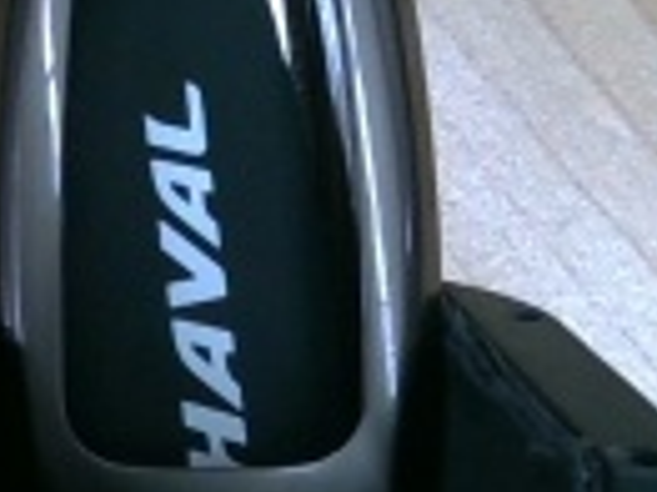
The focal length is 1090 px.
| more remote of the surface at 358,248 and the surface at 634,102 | the surface at 634,102 |
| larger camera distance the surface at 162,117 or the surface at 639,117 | the surface at 639,117 |
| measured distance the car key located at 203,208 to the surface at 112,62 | 14 mm |
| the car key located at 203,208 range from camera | 88 mm |
